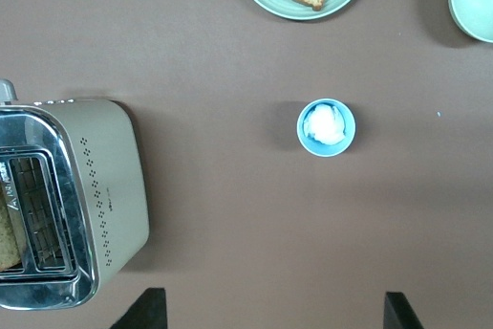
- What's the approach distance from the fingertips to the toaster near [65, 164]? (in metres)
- 0.254 metres.
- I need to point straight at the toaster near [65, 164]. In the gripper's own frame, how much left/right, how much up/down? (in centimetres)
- Left by 25.3 centimetres; up by 4.7 centimetres.
